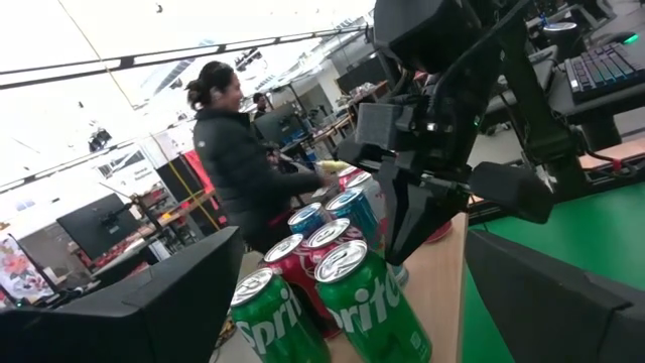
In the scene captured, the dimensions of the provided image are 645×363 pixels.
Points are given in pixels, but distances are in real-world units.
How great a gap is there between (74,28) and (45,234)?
237.1 centimetres

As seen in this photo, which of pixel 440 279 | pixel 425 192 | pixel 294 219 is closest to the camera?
pixel 425 192

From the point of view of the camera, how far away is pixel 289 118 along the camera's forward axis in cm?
444.8

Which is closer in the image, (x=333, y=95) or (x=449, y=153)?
(x=449, y=153)

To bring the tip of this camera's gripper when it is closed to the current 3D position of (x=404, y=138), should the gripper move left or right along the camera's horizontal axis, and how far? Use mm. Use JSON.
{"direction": "right", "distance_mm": 46}

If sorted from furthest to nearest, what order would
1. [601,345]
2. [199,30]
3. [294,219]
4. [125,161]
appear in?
[125,161], [199,30], [294,219], [601,345]

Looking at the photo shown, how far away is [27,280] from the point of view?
3.553m

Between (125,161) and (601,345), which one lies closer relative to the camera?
(601,345)

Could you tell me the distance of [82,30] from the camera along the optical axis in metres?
3.028

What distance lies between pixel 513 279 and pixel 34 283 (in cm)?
490.9

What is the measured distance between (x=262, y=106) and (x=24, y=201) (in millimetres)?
3229

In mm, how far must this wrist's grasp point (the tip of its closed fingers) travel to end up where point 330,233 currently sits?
249

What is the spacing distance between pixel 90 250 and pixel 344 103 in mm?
4085

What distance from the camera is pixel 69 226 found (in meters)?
2.503

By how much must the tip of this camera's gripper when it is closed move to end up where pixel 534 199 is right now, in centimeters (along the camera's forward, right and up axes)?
(10.0, 12.5, 1.0)

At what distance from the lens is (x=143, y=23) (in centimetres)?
344.0

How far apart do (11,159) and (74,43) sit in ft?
6.145

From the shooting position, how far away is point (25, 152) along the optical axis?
12.861ft

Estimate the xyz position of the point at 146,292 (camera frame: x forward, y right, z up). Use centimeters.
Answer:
(6.2, -3.4, -2.1)

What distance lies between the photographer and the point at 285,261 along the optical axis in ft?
1.215

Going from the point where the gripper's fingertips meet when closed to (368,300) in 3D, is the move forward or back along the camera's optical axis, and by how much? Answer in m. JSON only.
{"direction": "forward", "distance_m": 0.150}

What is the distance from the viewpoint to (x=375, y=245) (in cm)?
39.6

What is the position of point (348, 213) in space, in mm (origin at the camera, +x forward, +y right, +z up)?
(386, 27, -34)

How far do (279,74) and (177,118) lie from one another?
171.9 centimetres

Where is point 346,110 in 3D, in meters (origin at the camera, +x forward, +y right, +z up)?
(5.423, 0.346, 1.229)

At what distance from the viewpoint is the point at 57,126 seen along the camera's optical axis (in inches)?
166.80
